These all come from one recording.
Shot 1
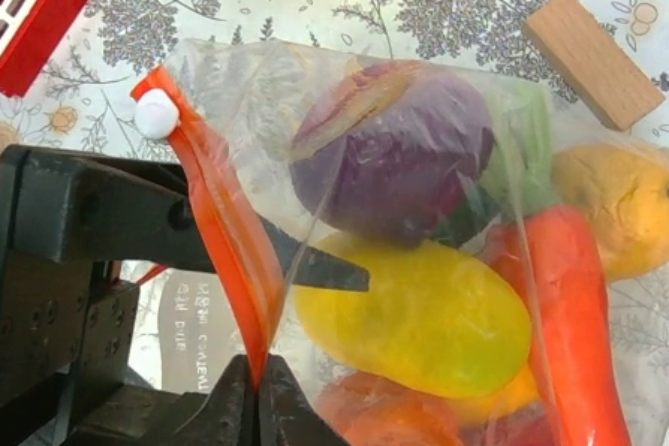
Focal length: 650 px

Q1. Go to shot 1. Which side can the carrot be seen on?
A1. right

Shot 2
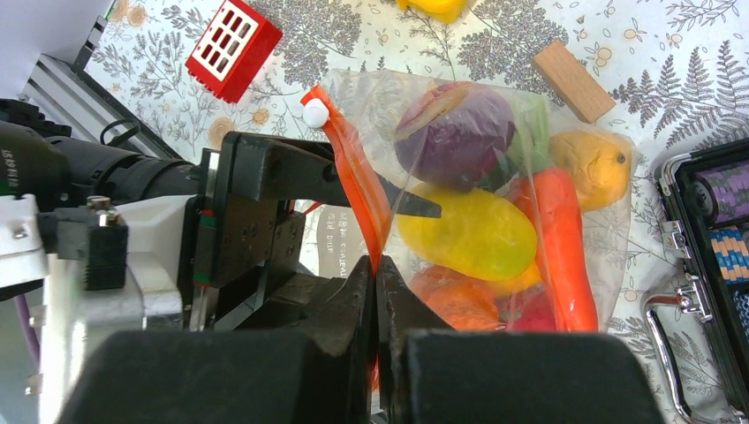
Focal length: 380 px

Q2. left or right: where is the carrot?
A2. right

